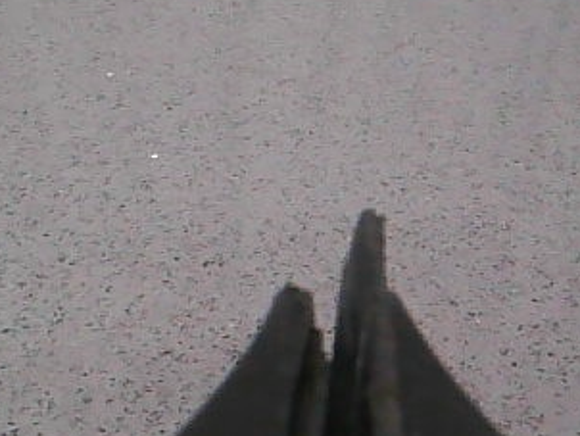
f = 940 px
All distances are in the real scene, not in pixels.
distance between pixel (369, 47) and pixel (50, 271) = 29.5 cm
pixel (50, 271) camera depth = 43.5 cm
deeper of pixel (354, 210) and pixel (262, 350) = Pixel (354, 210)
